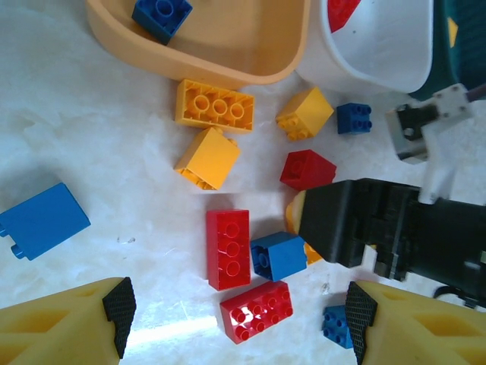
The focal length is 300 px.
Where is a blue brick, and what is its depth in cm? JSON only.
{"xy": [353, 115], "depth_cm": 32.5}
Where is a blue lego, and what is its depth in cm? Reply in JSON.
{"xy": [51, 217], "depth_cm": 17.8}
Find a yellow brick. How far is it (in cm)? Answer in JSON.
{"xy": [211, 155], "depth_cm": 22.9}
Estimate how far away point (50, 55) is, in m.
0.206
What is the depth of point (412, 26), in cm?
33.0
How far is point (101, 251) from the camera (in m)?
0.220
